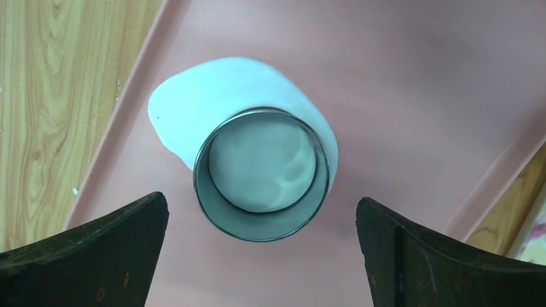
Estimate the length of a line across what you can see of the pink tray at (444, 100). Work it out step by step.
Real size: about 26.9 cm
Edge pixels: (92, 166), (524, 166)
Size in pixels = 524 - 92 = 432 px
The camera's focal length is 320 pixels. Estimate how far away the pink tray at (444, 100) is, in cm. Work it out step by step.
Depth = focal length * real size / size in pixels = 320 * 26.9 / 432 = 19.9 cm
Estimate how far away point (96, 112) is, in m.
0.19
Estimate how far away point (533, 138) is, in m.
0.19
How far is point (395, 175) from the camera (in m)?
0.20
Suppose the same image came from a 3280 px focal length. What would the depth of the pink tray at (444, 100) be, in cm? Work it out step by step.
Depth = focal length * real size / size in pixels = 3280 * 26.9 / 432 = 204.2 cm
